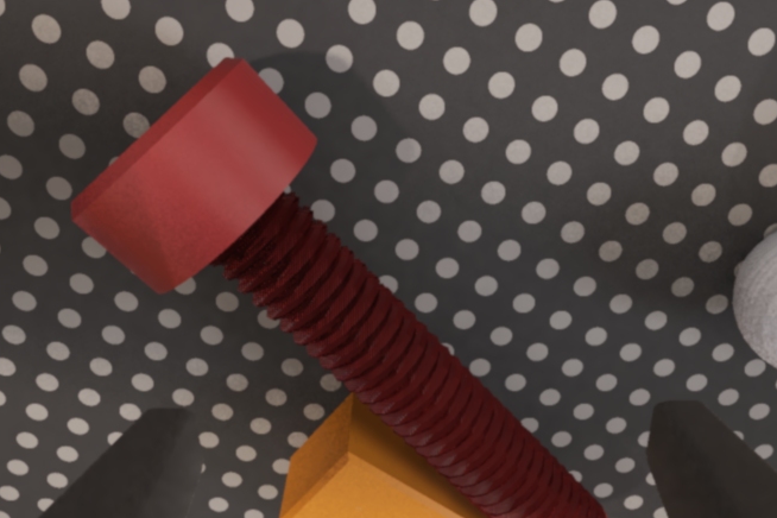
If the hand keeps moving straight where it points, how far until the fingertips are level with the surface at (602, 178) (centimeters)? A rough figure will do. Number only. 4
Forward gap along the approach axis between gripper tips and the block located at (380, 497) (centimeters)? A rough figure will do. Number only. 2
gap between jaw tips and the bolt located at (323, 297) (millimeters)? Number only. 29
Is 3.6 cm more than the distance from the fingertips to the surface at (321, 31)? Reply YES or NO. NO
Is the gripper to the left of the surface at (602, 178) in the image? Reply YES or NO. YES
